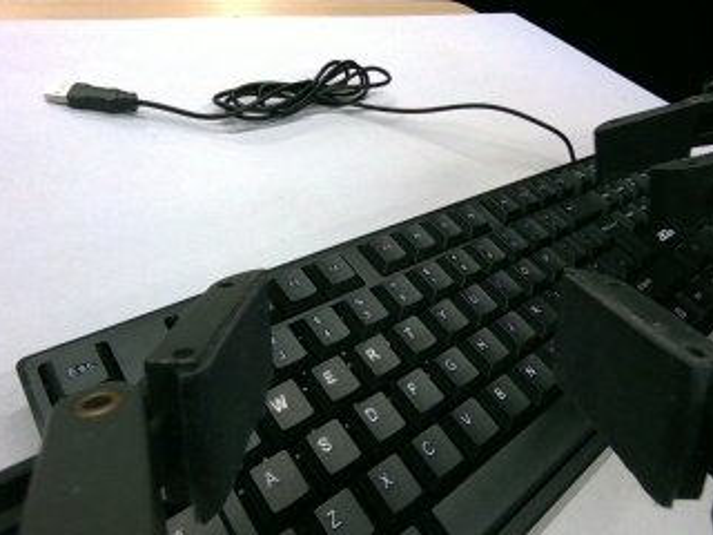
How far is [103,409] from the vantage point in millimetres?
66

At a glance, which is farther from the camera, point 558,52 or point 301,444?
point 558,52

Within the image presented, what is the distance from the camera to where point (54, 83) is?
0.937 ft

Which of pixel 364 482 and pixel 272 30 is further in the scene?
pixel 272 30

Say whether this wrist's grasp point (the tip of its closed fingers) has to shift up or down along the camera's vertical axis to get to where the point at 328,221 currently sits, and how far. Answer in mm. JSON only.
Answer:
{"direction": "up", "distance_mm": 31}

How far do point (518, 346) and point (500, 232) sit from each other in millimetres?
70

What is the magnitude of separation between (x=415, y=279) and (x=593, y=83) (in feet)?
1.371

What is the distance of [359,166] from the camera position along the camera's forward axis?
29.4 cm

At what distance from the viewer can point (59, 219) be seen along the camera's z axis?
8.44 inches

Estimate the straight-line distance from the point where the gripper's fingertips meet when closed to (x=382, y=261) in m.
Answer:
0.094

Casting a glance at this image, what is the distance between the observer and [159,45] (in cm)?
34.5

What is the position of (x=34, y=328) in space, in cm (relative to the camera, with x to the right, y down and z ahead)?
(-11.5, 2.2, 17.6)

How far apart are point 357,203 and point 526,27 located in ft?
1.518

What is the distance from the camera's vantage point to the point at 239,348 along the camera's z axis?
0.275 feet

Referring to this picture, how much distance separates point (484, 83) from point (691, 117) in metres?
0.257

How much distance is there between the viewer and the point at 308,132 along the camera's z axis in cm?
30.8

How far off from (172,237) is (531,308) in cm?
16.3

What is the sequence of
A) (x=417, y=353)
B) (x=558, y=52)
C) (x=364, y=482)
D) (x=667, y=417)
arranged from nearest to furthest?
(x=667, y=417) → (x=364, y=482) → (x=417, y=353) → (x=558, y=52)

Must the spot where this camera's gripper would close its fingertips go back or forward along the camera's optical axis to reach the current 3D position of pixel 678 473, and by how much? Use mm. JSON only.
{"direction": "back", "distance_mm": 43}

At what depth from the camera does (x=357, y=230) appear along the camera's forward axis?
0.827ft

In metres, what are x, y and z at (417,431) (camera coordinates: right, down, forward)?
(0.021, 0.055, 0.162)

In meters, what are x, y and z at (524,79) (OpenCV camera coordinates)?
(0.163, -0.183, 0.460)

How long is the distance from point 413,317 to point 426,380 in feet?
0.088

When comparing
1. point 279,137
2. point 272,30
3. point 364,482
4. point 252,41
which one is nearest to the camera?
point 364,482

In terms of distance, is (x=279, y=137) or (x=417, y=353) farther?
(x=279, y=137)

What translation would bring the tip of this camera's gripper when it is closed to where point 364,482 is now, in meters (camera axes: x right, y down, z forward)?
(-0.012, 0.057, 0.031)

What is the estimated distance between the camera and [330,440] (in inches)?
5.84
